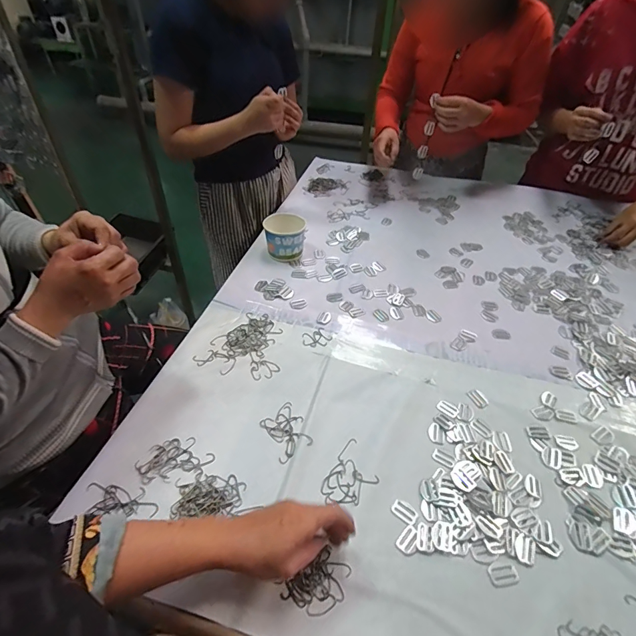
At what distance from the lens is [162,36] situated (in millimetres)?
853

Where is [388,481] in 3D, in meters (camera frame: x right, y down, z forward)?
(0.096, 0.223, 0.524)

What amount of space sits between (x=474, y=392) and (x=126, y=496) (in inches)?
21.07

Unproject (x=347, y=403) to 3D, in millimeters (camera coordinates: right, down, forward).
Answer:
(47, 135, 612)

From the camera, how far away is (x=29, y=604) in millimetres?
211

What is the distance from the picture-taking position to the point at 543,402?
627 mm

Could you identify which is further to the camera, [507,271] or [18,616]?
[507,271]

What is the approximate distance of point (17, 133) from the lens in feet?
3.29

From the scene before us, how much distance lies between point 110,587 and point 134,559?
0.03m

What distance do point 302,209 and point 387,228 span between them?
0.24 meters

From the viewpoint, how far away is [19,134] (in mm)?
1003

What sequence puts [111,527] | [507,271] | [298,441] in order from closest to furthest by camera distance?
1. [111,527]
2. [298,441]
3. [507,271]

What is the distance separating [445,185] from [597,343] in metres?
0.68

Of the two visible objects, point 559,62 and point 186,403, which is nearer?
point 186,403

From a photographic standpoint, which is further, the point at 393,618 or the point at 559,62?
the point at 559,62

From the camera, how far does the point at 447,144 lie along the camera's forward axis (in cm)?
115.1

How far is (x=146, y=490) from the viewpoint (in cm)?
50.5

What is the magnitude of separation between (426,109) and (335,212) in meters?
0.46

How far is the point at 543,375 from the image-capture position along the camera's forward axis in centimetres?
67.2

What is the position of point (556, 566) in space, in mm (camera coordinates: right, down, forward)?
(282, 294, 455)

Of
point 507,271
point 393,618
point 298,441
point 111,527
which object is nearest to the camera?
point 111,527

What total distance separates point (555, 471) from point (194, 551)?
1.592ft

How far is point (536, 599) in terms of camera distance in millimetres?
432
